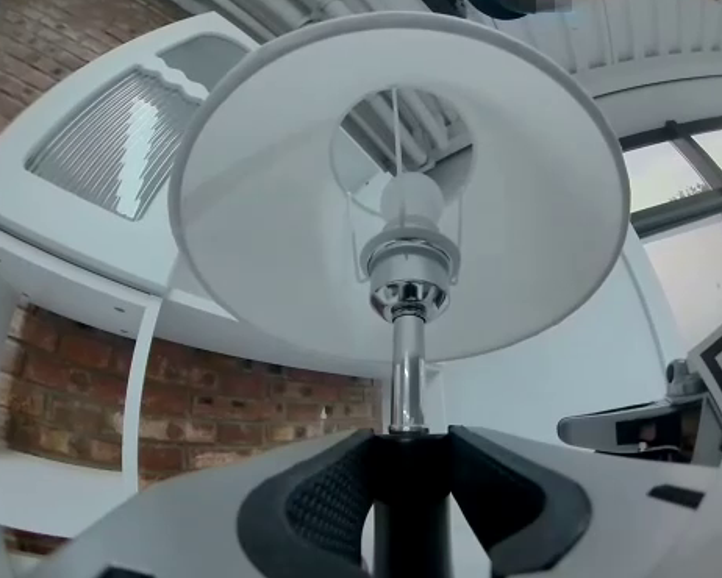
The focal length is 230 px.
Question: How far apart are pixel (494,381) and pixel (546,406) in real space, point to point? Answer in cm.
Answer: about 22.2 centimetres

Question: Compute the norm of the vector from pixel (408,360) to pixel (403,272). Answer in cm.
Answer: about 4.3 centimetres

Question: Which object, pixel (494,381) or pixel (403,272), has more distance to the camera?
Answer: pixel (494,381)

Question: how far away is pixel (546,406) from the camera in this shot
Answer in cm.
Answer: about 62.4 centimetres

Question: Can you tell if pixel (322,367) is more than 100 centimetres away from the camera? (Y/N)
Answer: N

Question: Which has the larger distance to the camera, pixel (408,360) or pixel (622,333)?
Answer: pixel (622,333)

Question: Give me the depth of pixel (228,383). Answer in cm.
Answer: about 51.2 centimetres

